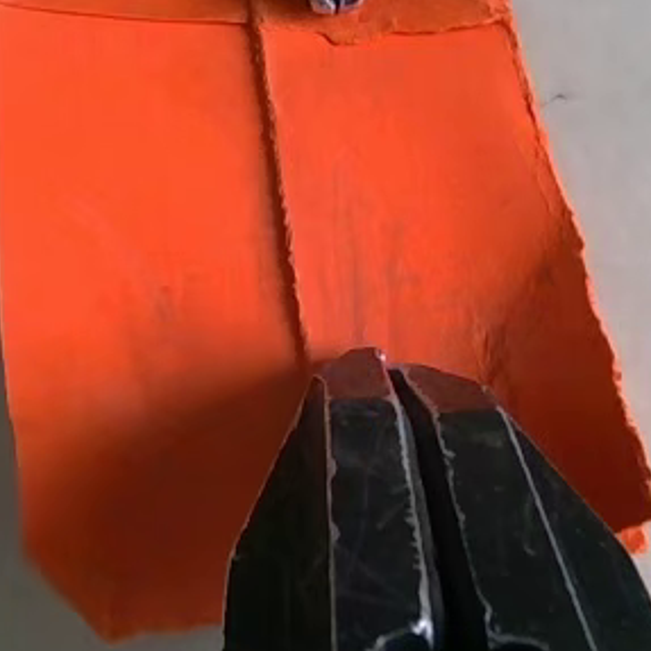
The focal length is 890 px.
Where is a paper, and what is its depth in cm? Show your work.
Pixel: (248, 184)
Edge pixels: (0, 288), (543, 135)
Size in the image = sqrt((543 - 0)^2 + (288 - 135)^2) = 564 px
Actual size: about 7.4 cm
Depth = focal length * actual size / size in the image = 890 * 7.4 / 564 = 11.7 cm
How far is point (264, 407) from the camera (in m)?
0.105
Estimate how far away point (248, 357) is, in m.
0.107
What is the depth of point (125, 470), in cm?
10.0
